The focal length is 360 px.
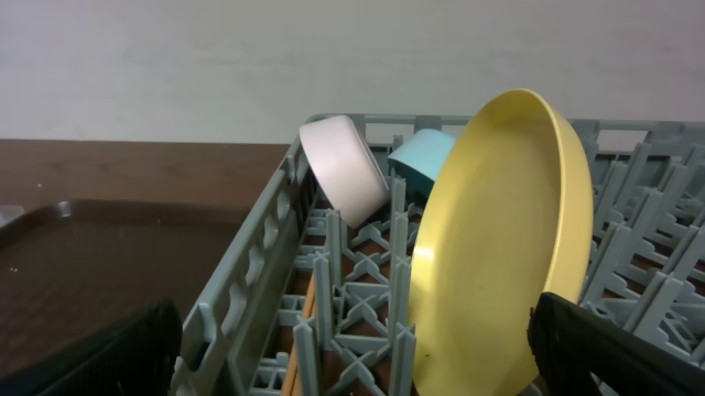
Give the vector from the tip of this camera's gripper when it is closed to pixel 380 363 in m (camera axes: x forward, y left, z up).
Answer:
(0.161, -0.023, -0.085)

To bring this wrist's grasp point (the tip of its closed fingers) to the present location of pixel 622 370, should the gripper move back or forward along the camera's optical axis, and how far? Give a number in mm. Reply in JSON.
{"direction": "back", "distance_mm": 30}

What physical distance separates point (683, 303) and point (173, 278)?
1.465 feet

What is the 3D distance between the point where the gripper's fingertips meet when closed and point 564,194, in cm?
9.2

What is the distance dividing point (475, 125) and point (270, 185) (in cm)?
16.8

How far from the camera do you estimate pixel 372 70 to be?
0.536m

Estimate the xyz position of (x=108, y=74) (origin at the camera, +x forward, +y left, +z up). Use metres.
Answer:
(0.576, 0.392, 0.199)

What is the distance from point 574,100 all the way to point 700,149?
174 millimetres

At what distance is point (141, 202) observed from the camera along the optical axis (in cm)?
43.4

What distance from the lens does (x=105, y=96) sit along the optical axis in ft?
1.956

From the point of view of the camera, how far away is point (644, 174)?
0.434 metres

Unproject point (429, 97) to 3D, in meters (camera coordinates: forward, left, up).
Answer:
(0.550, -0.123, 0.153)

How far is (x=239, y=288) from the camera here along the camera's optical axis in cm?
23.0

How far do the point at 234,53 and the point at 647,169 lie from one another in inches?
22.92

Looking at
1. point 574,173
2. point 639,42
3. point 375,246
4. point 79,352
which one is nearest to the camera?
point 79,352

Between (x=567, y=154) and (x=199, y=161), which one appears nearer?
(x=567, y=154)

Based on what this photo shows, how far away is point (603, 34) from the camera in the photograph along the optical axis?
0.498 m

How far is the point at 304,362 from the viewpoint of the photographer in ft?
0.639

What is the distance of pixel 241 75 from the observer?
556 mm

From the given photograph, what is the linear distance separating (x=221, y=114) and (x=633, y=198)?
59.1cm

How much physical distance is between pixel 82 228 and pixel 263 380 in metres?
0.314

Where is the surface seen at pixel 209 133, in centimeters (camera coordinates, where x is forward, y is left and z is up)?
(61.3, 24.0, 10.8)

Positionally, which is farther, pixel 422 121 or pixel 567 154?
pixel 422 121

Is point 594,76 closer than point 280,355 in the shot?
No

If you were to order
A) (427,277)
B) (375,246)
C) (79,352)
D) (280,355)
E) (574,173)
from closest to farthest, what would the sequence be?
(79,352), (574,173), (280,355), (427,277), (375,246)

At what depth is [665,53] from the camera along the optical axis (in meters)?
0.506

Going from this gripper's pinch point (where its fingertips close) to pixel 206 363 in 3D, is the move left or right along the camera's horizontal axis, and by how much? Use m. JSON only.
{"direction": "left", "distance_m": 0.074}
